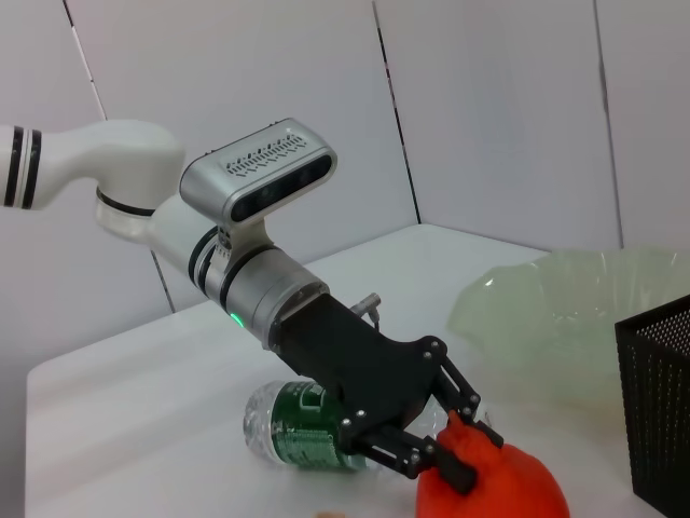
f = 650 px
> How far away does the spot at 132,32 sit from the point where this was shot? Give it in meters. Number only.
0.826
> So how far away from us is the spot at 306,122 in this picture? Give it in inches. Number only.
37.0
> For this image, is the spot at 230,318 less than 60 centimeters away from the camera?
no
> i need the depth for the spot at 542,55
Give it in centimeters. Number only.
68.0
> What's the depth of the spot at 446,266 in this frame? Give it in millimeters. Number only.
824
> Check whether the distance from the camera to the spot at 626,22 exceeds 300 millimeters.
yes
